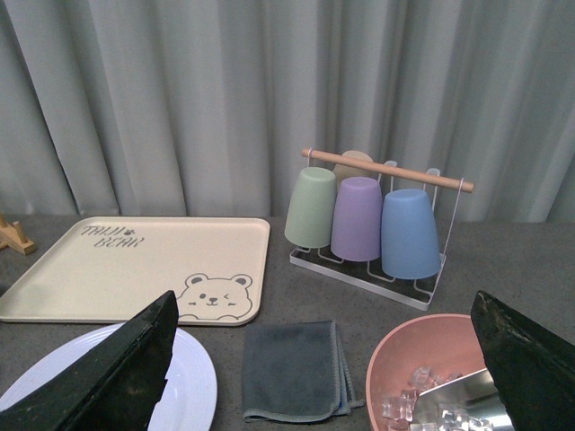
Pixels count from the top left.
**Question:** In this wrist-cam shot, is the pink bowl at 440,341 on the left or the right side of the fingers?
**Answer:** right

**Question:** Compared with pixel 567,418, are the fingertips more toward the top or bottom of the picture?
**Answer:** top

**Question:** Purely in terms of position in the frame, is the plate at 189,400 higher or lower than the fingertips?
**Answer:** lower

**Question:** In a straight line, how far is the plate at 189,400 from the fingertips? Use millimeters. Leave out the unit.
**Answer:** 334

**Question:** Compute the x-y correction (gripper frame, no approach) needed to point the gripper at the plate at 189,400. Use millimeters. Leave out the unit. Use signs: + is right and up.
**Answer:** [-111, -277]

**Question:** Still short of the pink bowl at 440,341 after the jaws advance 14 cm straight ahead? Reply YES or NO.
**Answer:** YES

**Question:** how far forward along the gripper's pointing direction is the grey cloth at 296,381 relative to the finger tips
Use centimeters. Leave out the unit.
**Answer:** 18.3

